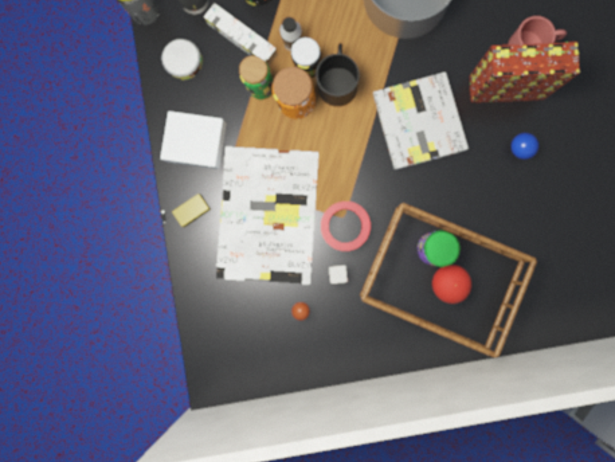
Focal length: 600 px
The camera sees the jar at <306, 55> at a depth of 127 cm.
The spot at pixel <180, 223> lies at roughly 134 cm from the camera.
The range from the camera to the box at <419, 121> is 133 cm.
The depth at the spot at pixel <143, 155> is 202 cm.
In the real scene, the spot at pixel <353, 97> and the box at <419, 121> are separated by 16 cm, point to point.
Measured in 3D, the distance from the jar at <306, 55> to the spot at pixel <180, 223> is 46 cm.
The spot at pixel <58, 235> lies at roughly 202 cm from the camera.
Relative to the camera, the spot at pixel <543, 22> sits at a depth of 127 cm.
